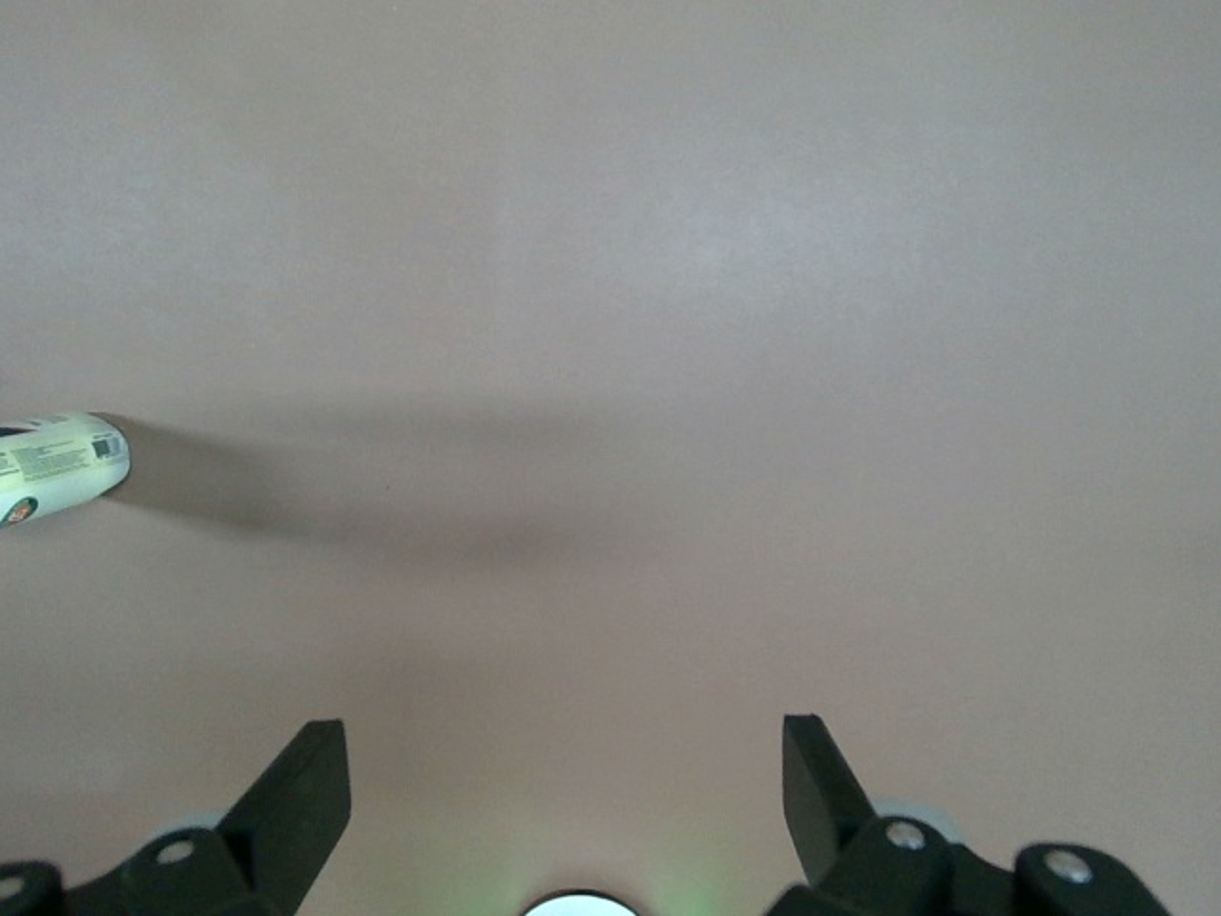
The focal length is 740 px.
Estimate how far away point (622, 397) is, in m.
0.602
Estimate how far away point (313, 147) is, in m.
0.569
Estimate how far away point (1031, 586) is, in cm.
62.6
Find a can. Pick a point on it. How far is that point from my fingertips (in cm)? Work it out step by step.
Where the fingertips would meet: at (566, 729), depth: about 16.4 cm
Can: at (62, 458), depth: about 54.4 cm
Forward = object depth - fingertip depth = 54.4 - 16.4 = 38.0 cm
Right of the fingertips: about -40.1 cm
Down from the fingertips: about -6.1 cm
Straight-line distance = sqrt(forward^2 + right^2 + down^2) = sqrt(38.0^2 + (-40.1)^2 + (-6.1)^2) = 55.6 cm
